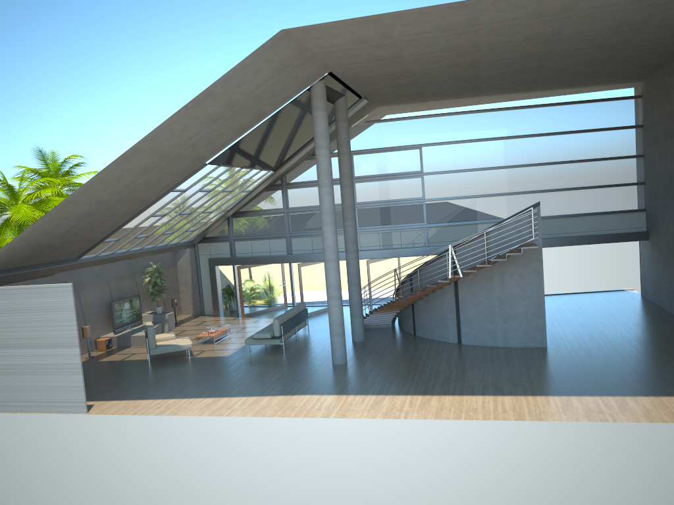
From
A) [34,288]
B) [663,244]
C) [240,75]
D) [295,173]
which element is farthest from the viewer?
[295,173]

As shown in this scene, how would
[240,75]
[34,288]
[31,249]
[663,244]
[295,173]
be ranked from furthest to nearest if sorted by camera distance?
1. [295,173]
2. [663,244]
3. [31,249]
4. [34,288]
5. [240,75]

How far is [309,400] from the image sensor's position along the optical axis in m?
12.0

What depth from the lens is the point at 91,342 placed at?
59.5 ft

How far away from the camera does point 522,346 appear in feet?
48.2

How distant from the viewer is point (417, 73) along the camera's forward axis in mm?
14967

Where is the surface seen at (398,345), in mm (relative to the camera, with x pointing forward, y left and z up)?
(15900, -1676, -2537)

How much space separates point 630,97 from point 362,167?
9.03m

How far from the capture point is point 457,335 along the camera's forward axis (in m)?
15.6

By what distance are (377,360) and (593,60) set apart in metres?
9.49

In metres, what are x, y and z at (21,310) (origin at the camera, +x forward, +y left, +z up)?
(12.37, 6.69, -1.22)

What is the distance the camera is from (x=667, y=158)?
54.9 ft

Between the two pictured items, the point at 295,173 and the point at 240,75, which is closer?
the point at 240,75

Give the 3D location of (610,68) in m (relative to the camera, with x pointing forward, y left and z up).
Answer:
(16.26, -7.62, 5.12)

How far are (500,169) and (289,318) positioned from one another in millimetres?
8688

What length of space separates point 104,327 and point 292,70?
11.1 m

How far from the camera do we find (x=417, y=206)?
20.0m

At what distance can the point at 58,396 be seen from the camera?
12355 millimetres

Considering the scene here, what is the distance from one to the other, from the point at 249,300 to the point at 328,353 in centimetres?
713

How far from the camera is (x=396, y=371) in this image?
1348cm

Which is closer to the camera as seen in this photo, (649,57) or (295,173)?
(649,57)

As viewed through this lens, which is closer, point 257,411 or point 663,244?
point 257,411

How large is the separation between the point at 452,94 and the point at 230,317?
37.1 ft
